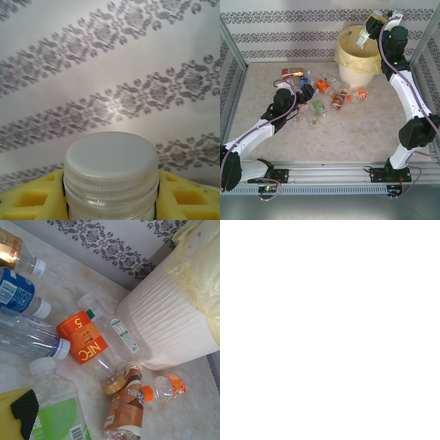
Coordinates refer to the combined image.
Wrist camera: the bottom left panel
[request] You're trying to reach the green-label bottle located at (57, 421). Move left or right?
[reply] left
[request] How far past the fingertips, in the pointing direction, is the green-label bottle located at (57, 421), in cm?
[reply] 8.4 cm
